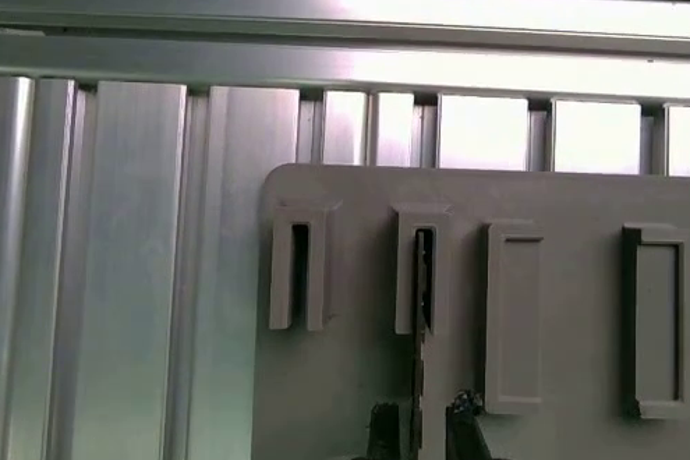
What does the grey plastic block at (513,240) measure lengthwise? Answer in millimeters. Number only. 59
